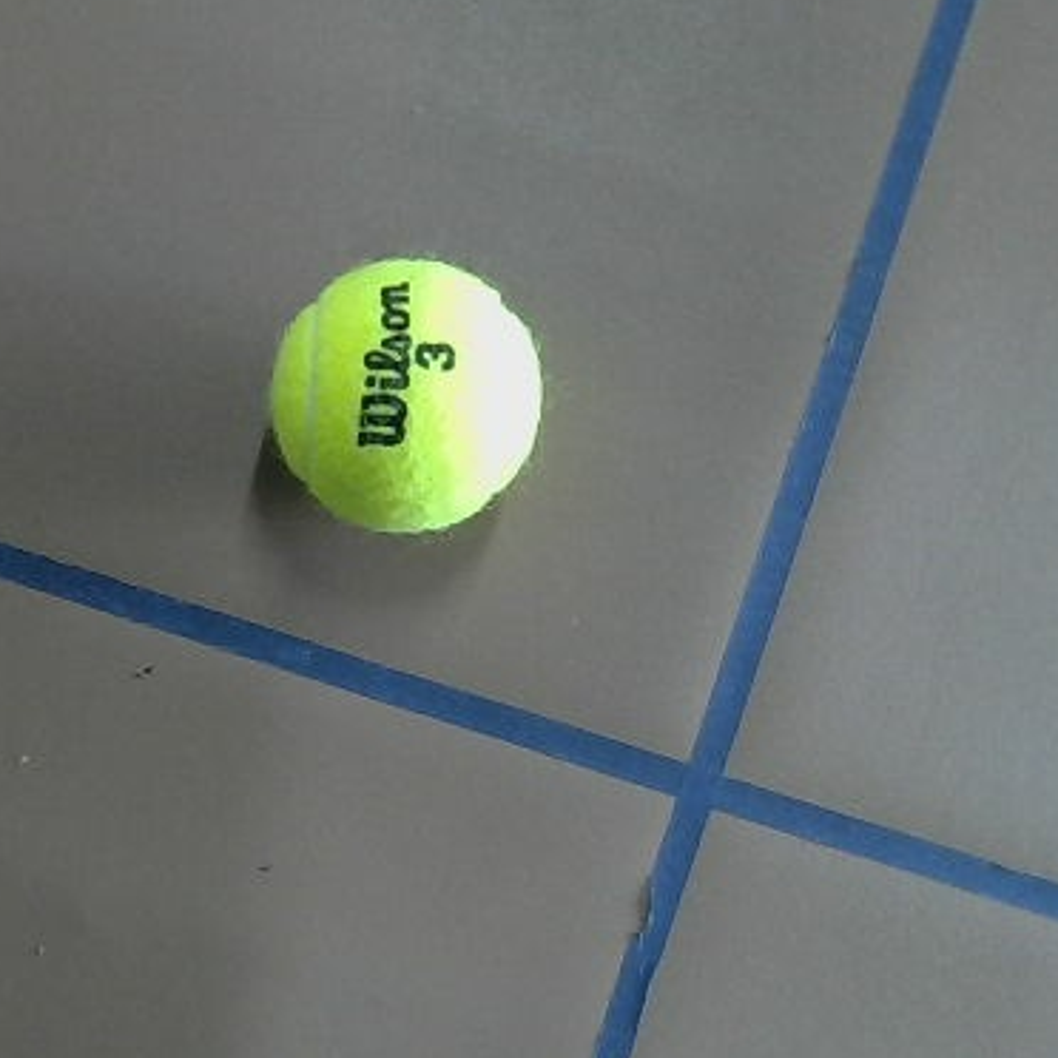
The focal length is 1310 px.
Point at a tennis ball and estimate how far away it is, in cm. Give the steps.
Position in the image: (405, 391)
Endpoints: (311, 490), (502, 299)
Span in the image = sqrt((502 - 311)^2 + (490 - 299)^2) = 270 px
Actual span ≈ 6.5 cm
Distance = focal length * actual span / span in the image = 1310 * 6.5 / 270 = 31.5 cm
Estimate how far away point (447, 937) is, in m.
0.370
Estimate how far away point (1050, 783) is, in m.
0.370
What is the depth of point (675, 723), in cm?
37.0
